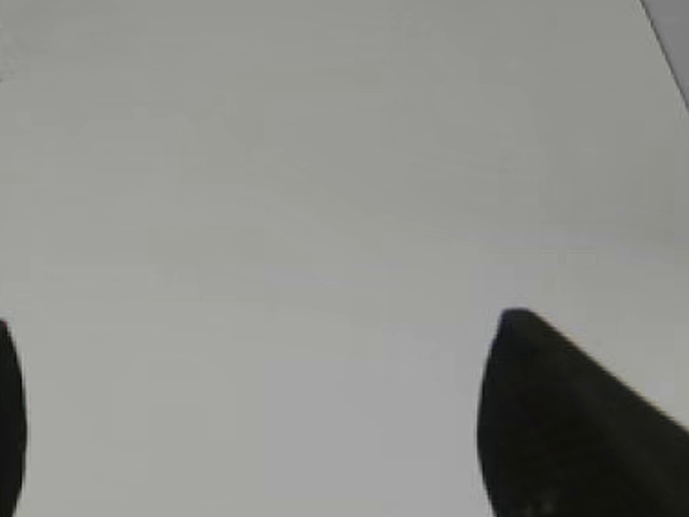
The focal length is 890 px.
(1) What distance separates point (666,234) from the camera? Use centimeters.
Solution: 43.8
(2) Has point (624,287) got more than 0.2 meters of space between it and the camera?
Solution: Yes
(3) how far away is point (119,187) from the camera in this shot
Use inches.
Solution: 15.3
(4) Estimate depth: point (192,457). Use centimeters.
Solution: 33.1
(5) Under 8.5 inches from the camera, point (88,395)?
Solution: No
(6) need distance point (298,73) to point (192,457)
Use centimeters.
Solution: 20.5
